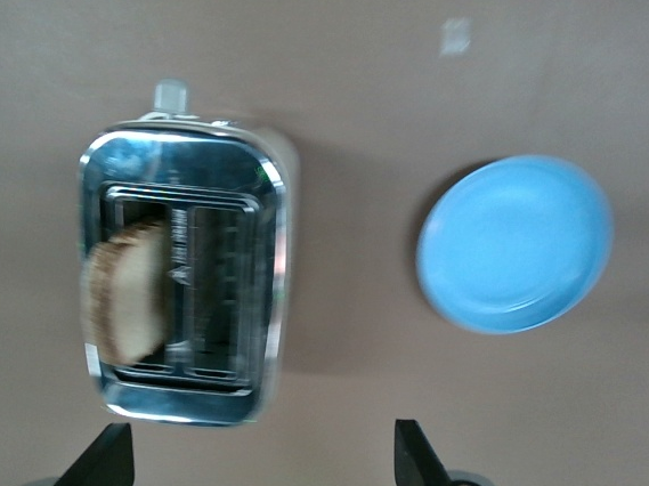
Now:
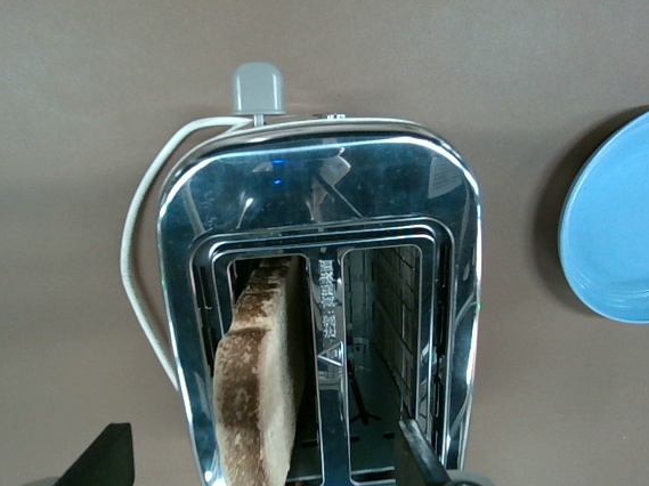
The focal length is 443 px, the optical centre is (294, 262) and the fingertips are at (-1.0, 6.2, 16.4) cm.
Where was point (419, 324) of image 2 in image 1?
[241, 265]
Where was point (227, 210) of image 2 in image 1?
[122, 167]
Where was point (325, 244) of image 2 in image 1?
[181, 200]
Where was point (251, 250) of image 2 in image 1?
[136, 196]
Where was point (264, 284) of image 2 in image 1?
[148, 223]
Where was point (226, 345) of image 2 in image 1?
[100, 246]
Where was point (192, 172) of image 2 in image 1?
[103, 140]
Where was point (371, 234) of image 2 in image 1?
[211, 198]
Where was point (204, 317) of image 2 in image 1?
[104, 235]
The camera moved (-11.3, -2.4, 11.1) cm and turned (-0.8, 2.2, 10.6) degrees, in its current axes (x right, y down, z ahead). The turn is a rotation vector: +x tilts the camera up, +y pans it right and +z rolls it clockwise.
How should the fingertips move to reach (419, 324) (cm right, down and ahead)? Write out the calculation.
Same point in image 1: (241, 265)
Lens distortion: small
Corrected for the turn = (241, 265) rotated by (0.8, -2.2, -10.6) degrees = (225, 270)
Disparity in x = 225 − 419 = -194 px
Pixels from centre = 225 − 294 = -69 px
Depth = (focal length × move right − pixels from centre × move ahead) / disparity = (443 × (-11.3) − (-69) × 11.1) / (-194) = (-5005.9 − (-765.9)) / (-194) = -4240 / (-194) = 21.9 cm
Right of the camera = (x − centre x) × depth / focal length = (419 − 294) × 21.9 / 443 = 6.2 cm
Down from the camera = (y − centre y) × depth / focal length = (324 − 262) × 21.9 / 443 = 3.1 cm
Offset = (right, down, depth) − fingertips = (6.2, 3.1, 21.9) − (-1.0, 6.2, 16.4) = (7.2, -3.1, 5.5) cm
Is that point where the fingertips would close? no
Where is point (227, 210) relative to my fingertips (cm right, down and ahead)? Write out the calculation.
Same point in image 1: (122, 167)
Lens distortion: small
Corrected for the turn = (122, 167) rotated by (0.8, -2.2, -10.6) degrees = (86, 194)
Disparity in x = 86 − 227 = -141 px
Pixels from centre = 86 − 294 = -208 px
Depth = (focal length × move right − pixels from centre × move ahead) / disparity = (443 × (-11.3) − (-208) × 11.1) / (-141) = (-5005.9 − (-2308.8)) / (-141) = -2697.1 / (-141) = 19.1 cm
Right of the camera = (x − centre x) × depth / focal length = (227 − 294) × 19.1 / 443 = -2.9 cm
Down from the camera = (y − centre y) × depth / focal length = (210 − 262) × 19.1 / 443 = -2.2 cm
Offset = (right, down, depth) − fingertips = (-2.9, -2.2, 19.1) − (-1.0, 6.2, 16.4) = (-1.9, -8.4, 2.7) cm
Is that point where the fingertips would close? no
